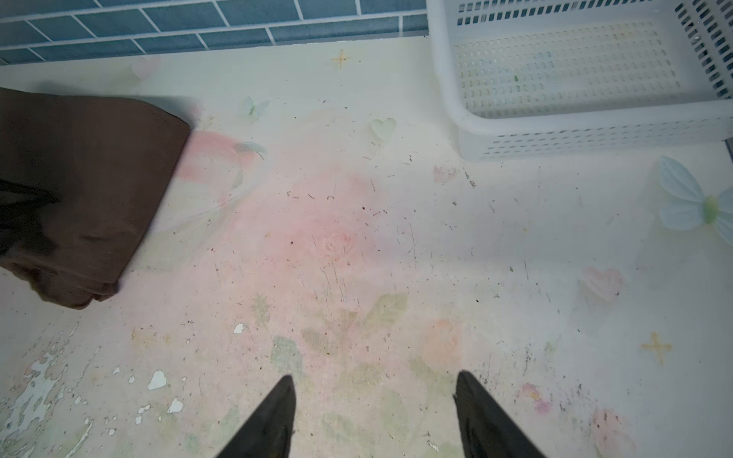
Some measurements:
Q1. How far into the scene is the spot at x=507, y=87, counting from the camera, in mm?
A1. Somewhere near 343 millimeters.

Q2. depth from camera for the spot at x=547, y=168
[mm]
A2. I'd estimate 306 millimeters.

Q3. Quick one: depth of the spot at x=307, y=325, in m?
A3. 0.283 meters.

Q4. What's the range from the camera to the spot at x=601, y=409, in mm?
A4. Around 235 millimeters.

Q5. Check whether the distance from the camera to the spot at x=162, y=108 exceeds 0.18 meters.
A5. yes

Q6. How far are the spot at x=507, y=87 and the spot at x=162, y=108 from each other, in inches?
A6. My estimate is 20.2 inches.

